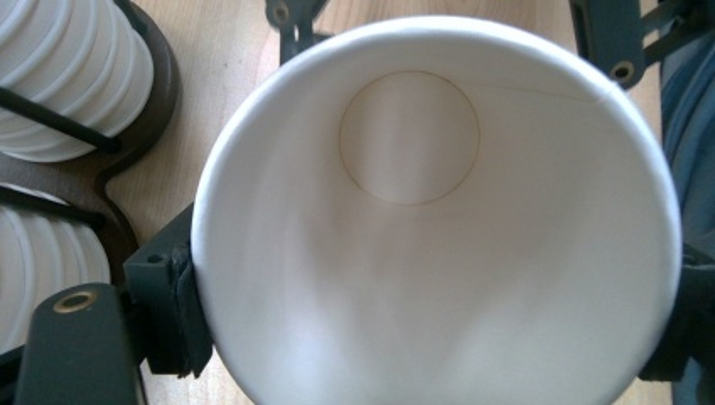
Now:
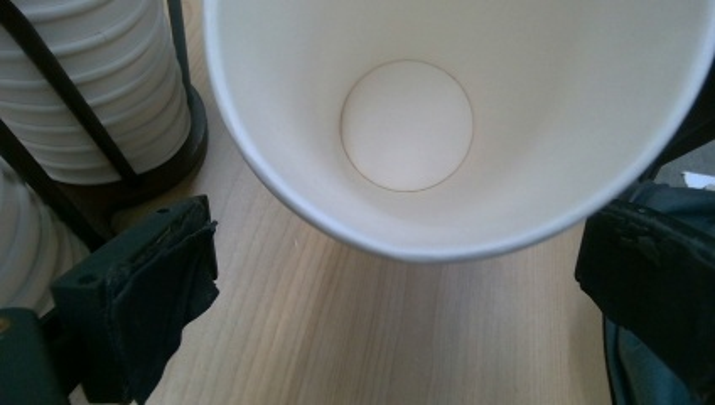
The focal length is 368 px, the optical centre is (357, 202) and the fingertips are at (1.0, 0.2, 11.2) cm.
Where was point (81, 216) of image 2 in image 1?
[72, 206]
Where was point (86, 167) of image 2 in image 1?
[54, 145]
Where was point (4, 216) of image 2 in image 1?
out of view
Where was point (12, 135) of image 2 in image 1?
out of view
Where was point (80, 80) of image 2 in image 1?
out of view
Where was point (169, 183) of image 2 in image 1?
[150, 136]
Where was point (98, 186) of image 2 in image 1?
[77, 159]
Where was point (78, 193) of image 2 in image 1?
[61, 169]
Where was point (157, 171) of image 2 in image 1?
[134, 126]
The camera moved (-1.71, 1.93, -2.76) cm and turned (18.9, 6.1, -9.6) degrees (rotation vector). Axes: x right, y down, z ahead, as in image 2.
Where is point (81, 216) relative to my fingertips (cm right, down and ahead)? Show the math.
Match in image 1: (72, 206)
Lens distortion: small
Corrected for the turn = (72, 206) rotated by (-18.9, -6.1, 9.6) degrees = (-17, 279)
Parallax in x = -17 − 81 = -98 px
Pixels from centre = -17 − 357 = -374 px
Depth = (focal length × move right − pixels from centre × move ahead) ÷ parallax = (368 × (-1.71) − (-374) × (-2.76)) ÷ (-98) = (-629.28 − 1032.24) ÷ (-98) = -1661.52 ÷ (-98) = 17.0 cm
Right of the camera = (x − centre x) × depth ÷ focal length = (81 − 357) × 17.0 ÷ 368 = -12.8 cm
Down from the camera = (y − centre y) × depth ÷ focal length = (216 − 202) × 17.0 ÷ 368 = 0.6 cm
From the fingertips = (right, down, depth) − fingertips = (-12.8, 0.6, 17.0) − (1.0, 0.2, 11.2) = (-13.8, 0.4, 5.8) cm
Would the fingertips close on that exact spot? no
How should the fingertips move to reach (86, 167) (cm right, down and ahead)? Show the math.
Match in image 1: (54, 145)
Lens distortion: small
Corrected for the turn = (54, 145) rotated by (-18.9, -6.1, 9.6) degrees = (-6, 210)
Parallax in x = -6 − 86 = -92 px
Pixels from centre = -6 − 357 = -363 px
Depth = (focal length × move right − pixels from centre × move ahead) ÷ parallax = (368 × (-1.71) − (-363) × (-2.76)) ÷ (-92) = (-629.28 − 1001.88) ÷ (-92) = -1631.16 ÷ (-92) = 17.7 cm
Right of the camera ≈ -13.2 cm
Down from the camera ≈ -1.7 cm
From the fingertips = (right, down, depth) − fingertips = (-13.2, -1.7, 17.7) − (1.0, 0.2, 11.2) = (-14.2, -1.9, 6.5) cm
Would the fingertips close on that exact spot? no
